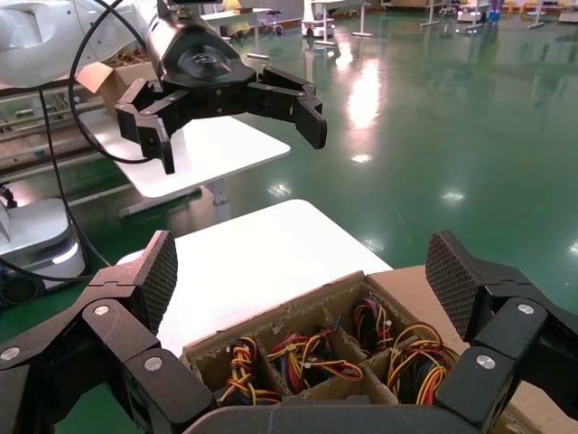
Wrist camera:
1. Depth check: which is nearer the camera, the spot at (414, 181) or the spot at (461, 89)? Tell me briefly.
The spot at (414, 181) is closer to the camera.
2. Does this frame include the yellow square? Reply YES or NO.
NO
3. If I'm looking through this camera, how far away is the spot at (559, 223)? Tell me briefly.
Approximately 2.11 m.
